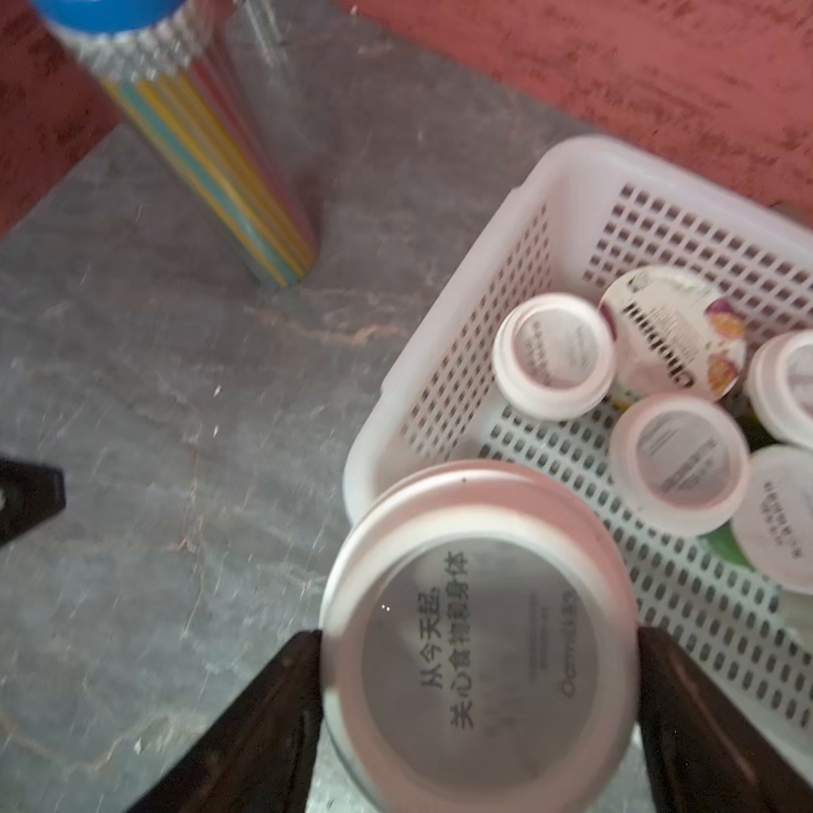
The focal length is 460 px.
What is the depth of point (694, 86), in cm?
37.8
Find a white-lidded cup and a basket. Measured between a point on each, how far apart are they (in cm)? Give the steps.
White-lidded cup: at (551, 353), depth ≈ 27.0 cm
Basket: at (606, 210), depth ≈ 30.7 cm
Gap in the image plane ≈ 10.3 cm
Depth gap = 30.7 - 27.0 = 3.7 cm
Straight-line distance = √(gap in the image plane² + depth gap²) = √(10.3² + 3.7²) = 10.9 cm
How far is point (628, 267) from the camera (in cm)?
33.1
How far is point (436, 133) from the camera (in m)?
0.42
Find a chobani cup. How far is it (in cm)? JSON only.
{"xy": [678, 328], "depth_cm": 29.7}
